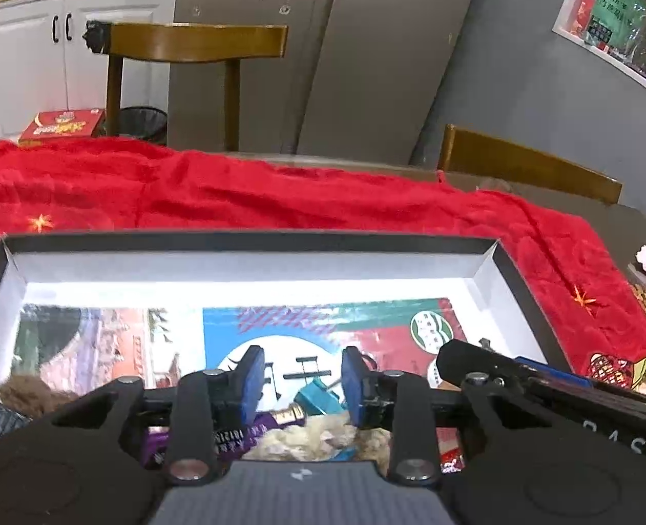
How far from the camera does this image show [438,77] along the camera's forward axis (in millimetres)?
1224

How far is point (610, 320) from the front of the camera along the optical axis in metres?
0.29

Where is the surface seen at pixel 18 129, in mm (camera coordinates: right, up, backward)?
(-1333, 598, -1222)

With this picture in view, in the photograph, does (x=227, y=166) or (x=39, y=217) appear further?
(x=227, y=166)

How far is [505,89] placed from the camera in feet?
3.44

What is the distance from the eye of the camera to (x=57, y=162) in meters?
0.25

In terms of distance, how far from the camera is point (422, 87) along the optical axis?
1.24 meters

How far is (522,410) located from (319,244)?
159 millimetres

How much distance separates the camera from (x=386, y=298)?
23.7 centimetres

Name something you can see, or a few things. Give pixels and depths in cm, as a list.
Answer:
- red blanket [201,190]: 27.4 cm

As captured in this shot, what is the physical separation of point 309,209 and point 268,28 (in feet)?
2.08

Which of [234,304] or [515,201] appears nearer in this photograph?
[234,304]

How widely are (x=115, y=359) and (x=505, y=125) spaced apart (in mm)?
1239

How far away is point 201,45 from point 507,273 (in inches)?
29.54

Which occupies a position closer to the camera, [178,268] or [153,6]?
[178,268]

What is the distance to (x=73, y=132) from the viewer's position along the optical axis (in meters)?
1.16

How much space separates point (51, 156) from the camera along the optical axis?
10.06 inches

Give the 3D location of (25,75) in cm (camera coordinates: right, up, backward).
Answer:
(-119.5, 77.3, -106.6)
